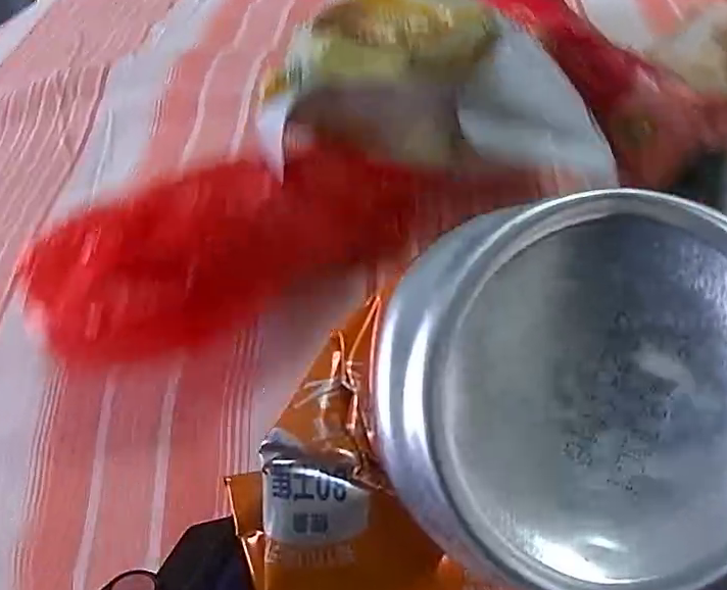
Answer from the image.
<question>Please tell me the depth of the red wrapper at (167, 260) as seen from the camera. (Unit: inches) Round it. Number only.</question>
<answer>5</answer>
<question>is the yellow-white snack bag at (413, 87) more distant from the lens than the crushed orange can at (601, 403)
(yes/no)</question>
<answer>yes</answer>
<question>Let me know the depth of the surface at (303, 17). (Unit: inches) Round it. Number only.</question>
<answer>10</answer>
